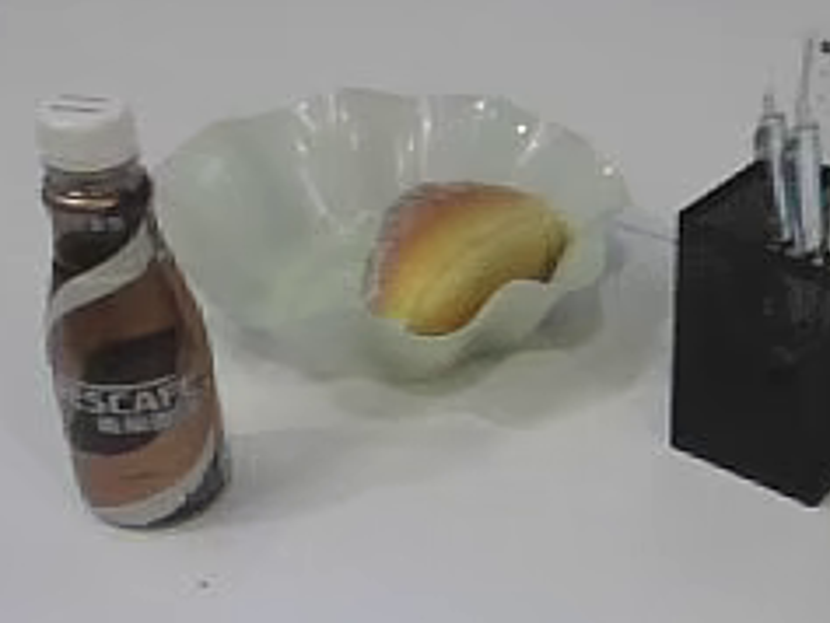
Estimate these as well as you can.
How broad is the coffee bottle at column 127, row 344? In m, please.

0.051 meters

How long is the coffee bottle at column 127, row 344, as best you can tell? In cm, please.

16.5 centimeters

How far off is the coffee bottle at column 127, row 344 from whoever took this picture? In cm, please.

61.6 centimeters

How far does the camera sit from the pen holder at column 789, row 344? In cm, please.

65.2 centimeters

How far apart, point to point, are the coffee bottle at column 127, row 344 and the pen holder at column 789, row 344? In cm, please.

24.3 centimeters

